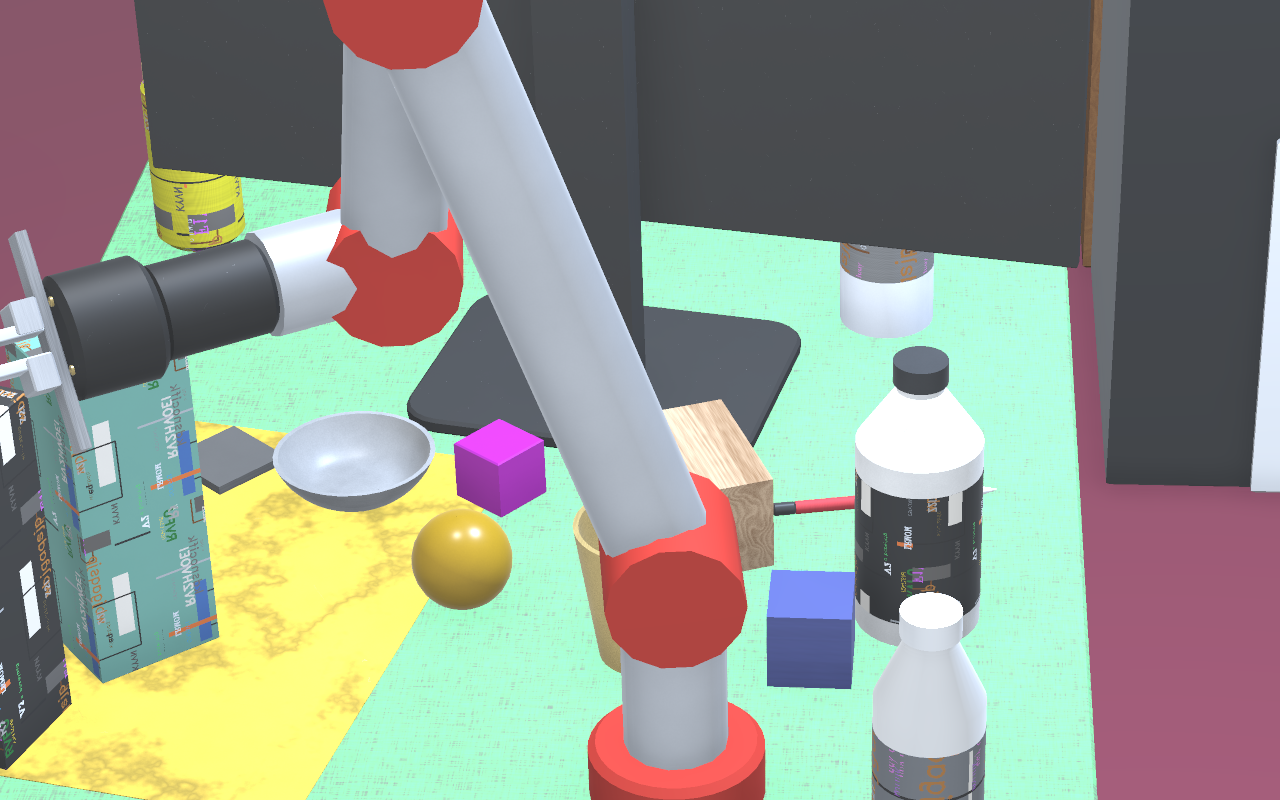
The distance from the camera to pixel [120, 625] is 1.8 meters.
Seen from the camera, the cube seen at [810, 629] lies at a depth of 1.8 meters.
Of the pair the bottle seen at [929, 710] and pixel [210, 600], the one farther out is pixel [210, 600].
